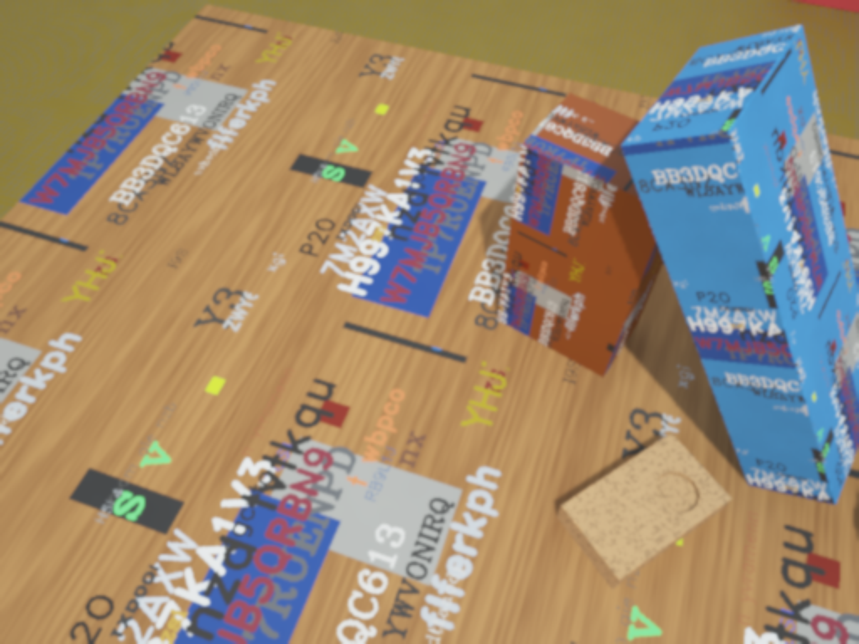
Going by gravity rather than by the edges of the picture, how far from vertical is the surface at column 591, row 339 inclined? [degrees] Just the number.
0
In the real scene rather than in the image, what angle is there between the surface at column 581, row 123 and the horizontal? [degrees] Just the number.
0
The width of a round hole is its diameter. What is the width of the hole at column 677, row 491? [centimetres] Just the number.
2.2
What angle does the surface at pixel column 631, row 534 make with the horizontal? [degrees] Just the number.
0
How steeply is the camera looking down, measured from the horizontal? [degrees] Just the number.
55
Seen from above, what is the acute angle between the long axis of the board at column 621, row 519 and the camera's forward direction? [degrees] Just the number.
57
